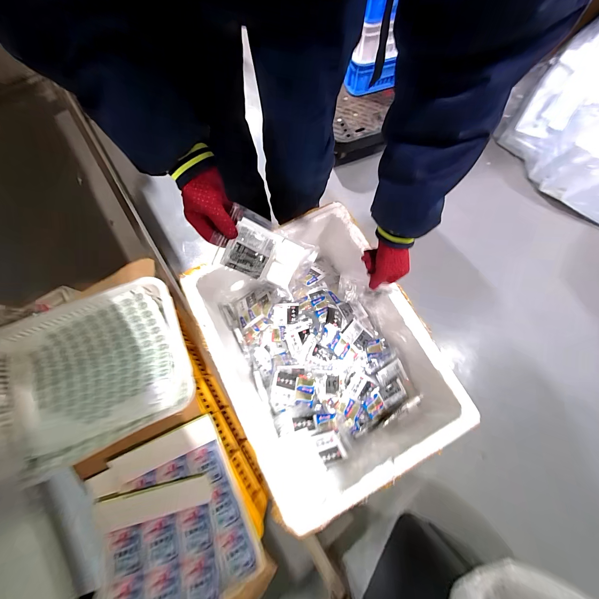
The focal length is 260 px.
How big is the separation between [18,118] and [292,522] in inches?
64.30

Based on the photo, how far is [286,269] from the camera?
1.441 feet

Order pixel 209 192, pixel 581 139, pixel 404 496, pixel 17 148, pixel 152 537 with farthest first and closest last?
pixel 17 148 > pixel 581 139 > pixel 404 496 > pixel 152 537 > pixel 209 192

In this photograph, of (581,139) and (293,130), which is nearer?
(293,130)

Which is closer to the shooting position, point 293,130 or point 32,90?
point 293,130

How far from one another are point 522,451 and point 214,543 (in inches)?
34.73

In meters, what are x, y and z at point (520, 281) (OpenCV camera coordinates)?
(0.871, -0.069, 1.019)

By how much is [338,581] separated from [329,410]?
1.132 feet

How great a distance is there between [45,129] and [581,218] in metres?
2.172

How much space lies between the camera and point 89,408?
1.555 ft

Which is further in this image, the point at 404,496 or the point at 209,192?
the point at 404,496

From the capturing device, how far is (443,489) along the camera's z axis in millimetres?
728

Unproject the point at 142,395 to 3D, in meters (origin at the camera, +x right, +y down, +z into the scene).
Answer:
(-0.281, 0.172, 0.463)

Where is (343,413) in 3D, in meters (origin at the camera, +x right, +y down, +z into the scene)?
(0.114, 0.294, 0.668)

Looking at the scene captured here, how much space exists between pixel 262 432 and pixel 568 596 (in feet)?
1.770

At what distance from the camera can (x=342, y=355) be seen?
69.5 cm

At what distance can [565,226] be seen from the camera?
1.008 m

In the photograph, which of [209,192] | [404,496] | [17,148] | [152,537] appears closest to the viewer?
[209,192]

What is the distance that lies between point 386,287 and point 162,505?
2.192 feet

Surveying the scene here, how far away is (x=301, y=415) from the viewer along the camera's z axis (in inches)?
25.01

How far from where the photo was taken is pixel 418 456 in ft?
1.698

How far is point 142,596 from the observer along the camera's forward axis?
0.425m

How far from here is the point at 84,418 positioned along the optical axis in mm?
462
